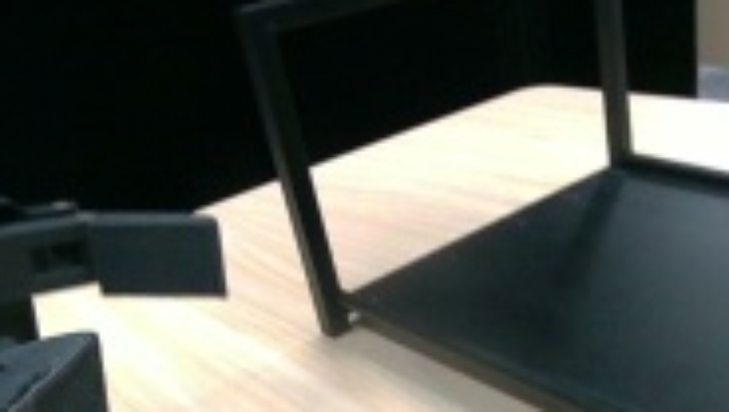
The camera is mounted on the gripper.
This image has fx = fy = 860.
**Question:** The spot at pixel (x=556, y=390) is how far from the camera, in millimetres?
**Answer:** It's roughly 300 millimetres from the lens.

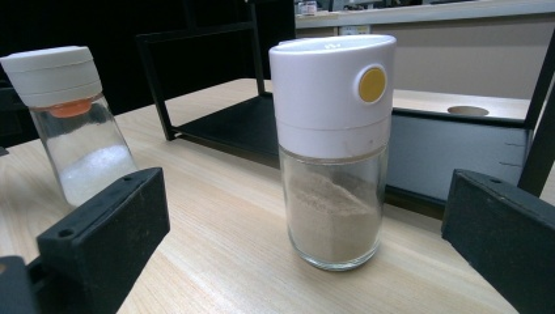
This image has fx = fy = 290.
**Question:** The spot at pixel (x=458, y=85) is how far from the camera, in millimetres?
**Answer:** It's roughly 1451 millimetres from the lens.

